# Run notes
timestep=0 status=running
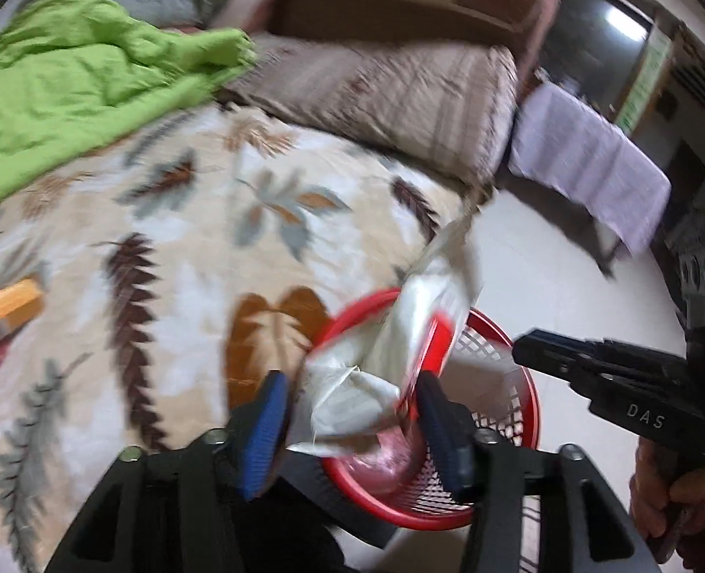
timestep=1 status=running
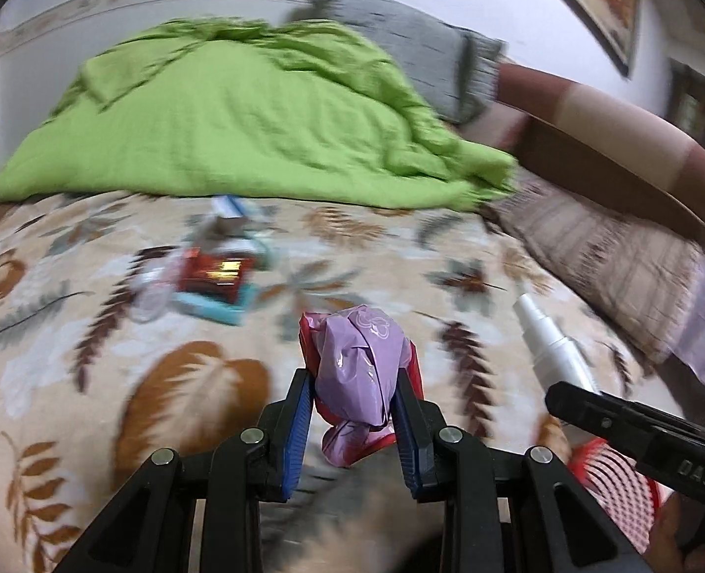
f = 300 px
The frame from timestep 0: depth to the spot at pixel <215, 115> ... 491 millimetres
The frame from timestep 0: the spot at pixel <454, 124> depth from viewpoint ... 422 millimetres
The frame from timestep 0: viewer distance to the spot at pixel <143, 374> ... 175 millimetres
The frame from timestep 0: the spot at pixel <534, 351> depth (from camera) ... 151 millimetres
